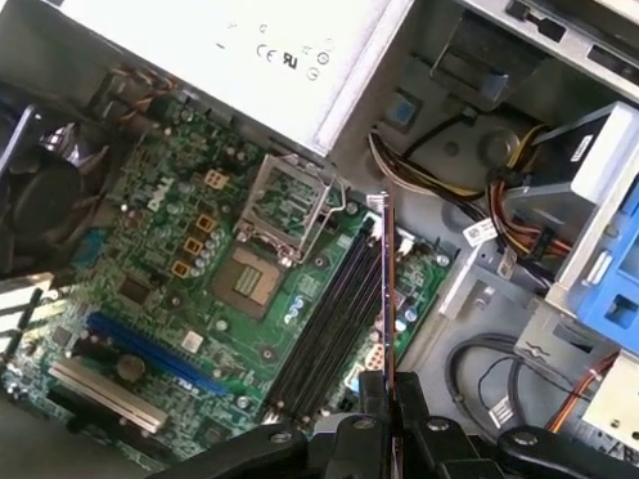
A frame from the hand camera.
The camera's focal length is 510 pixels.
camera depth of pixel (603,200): 19.2cm
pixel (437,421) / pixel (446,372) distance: 24.7cm
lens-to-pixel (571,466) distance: 9.3cm
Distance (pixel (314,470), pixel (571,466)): 5.1cm
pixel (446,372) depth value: 35.7cm
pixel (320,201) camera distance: 33.0cm
